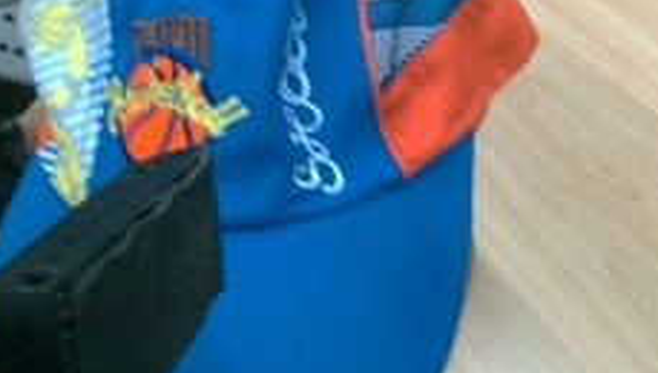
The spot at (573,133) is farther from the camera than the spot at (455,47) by 0.226 metres.
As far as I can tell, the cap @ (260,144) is 0.169 metres from the camera.
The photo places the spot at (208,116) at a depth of 0.170 metres.
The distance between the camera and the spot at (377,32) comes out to 0.181 metres.
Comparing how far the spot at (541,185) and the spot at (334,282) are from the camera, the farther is the spot at (541,185).
